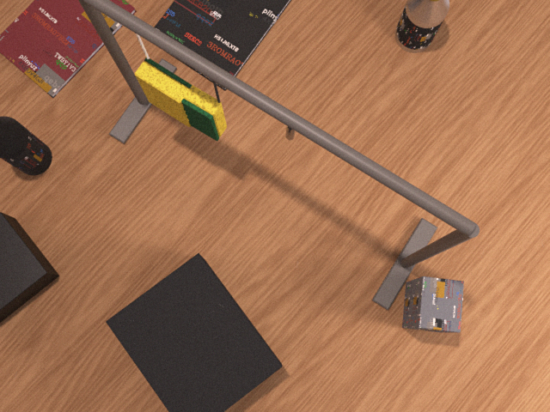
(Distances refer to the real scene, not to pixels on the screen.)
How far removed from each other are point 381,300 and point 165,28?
1.937ft

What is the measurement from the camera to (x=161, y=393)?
1.001 metres

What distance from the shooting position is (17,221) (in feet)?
3.743

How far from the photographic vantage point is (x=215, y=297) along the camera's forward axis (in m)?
1.026

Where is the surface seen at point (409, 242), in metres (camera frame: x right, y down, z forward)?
(0.220, 0.060, 1.129)

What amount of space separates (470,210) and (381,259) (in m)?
0.171

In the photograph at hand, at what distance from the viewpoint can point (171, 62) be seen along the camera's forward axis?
119.5cm

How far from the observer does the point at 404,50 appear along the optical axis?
1200mm

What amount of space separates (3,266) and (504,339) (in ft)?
2.631

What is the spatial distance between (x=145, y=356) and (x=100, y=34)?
0.460 metres

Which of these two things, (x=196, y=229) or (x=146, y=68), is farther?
(x=196, y=229)

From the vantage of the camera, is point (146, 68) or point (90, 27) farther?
point (90, 27)

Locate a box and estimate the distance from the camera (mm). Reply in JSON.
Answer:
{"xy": [433, 305], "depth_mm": 993}

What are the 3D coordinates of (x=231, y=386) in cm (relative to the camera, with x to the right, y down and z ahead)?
(-6.3, 26.3, 100.3)

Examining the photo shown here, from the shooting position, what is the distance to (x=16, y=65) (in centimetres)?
118.1

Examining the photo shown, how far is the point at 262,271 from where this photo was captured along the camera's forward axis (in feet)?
3.712

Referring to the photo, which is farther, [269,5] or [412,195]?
[269,5]

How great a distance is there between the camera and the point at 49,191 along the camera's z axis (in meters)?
1.154
